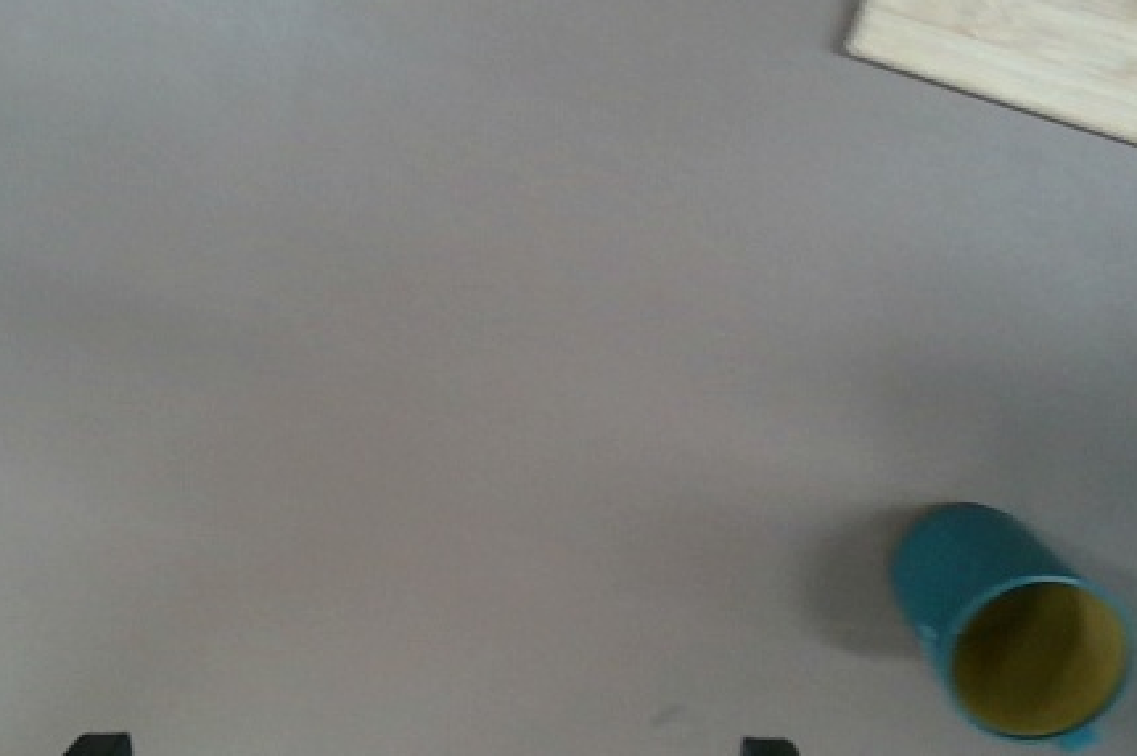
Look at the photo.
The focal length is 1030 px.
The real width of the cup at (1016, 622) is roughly 0.078 metres.
